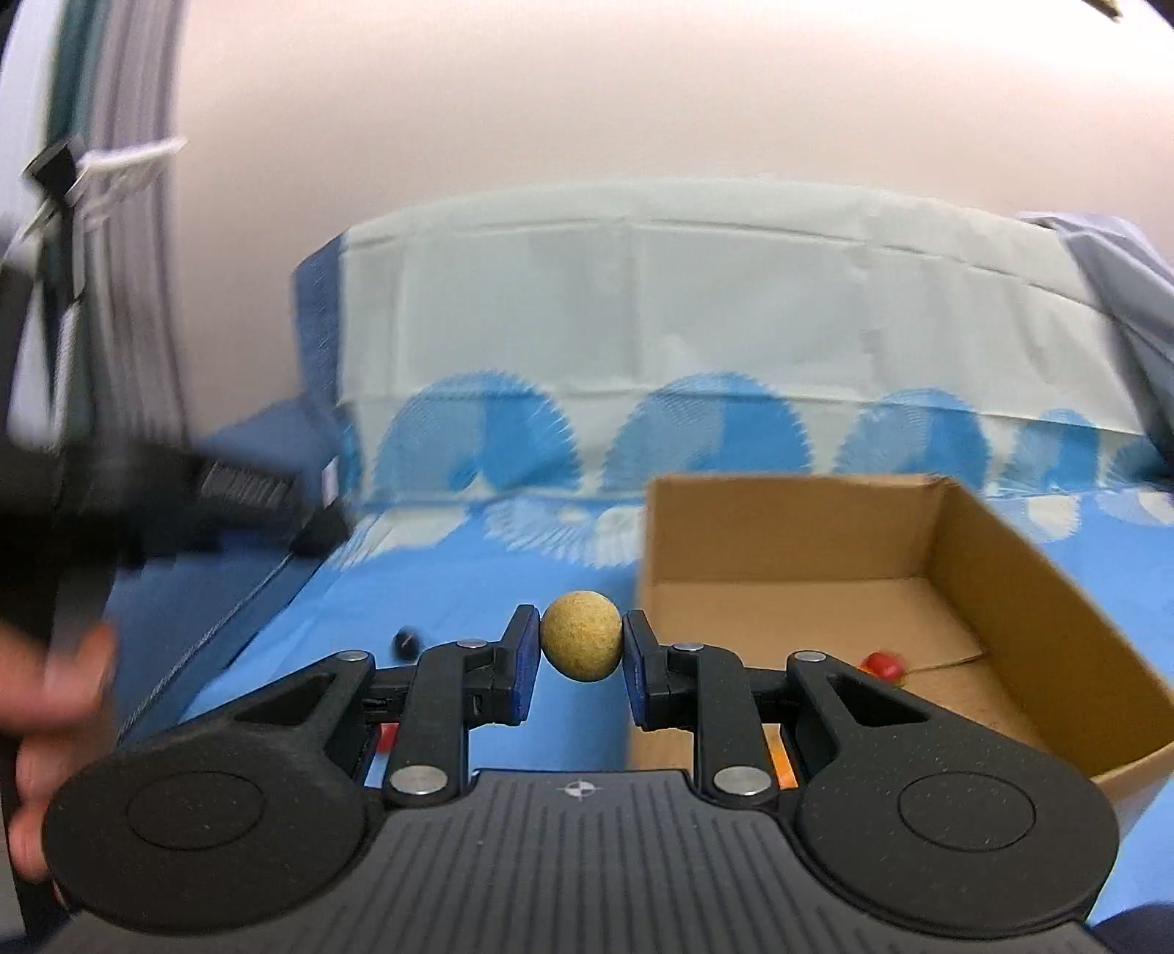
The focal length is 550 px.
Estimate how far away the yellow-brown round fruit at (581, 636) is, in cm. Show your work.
Real size ≈ 2.2 cm
Endpoints: (581, 591), (581, 682)
Size in pixels = 682 - 591 = 91 px
Distance from the camera = focal length * real size / size in pixels = 550 * 2.2 / 91 = 13.3 cm
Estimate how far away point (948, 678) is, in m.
0.319
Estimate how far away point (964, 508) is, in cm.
38.2
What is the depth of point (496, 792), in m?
0.055
